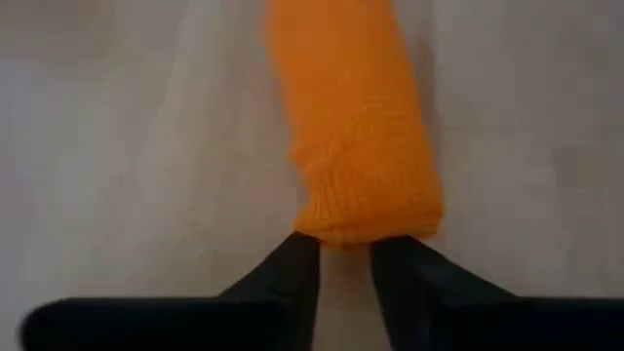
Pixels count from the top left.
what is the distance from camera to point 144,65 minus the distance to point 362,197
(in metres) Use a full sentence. Subtracting the depth of point 362,197 from that of point 144,65 gives 0.070 meters.
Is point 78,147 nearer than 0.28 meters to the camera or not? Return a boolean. True
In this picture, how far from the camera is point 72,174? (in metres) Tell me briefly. Point 72,174 is at a depth of 0.140 meters.
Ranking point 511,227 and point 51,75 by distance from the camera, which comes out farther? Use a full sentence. When point 511,227 and point 51,75 are compared by camera distance, the farther is point 51,75.
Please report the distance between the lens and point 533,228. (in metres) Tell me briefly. Looking through the camera, point 533,228 is about 0.114 meters away.
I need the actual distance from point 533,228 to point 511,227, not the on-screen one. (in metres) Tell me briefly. The straight-line distance between point 533,228 and point 511,227 is 0.008 meters.
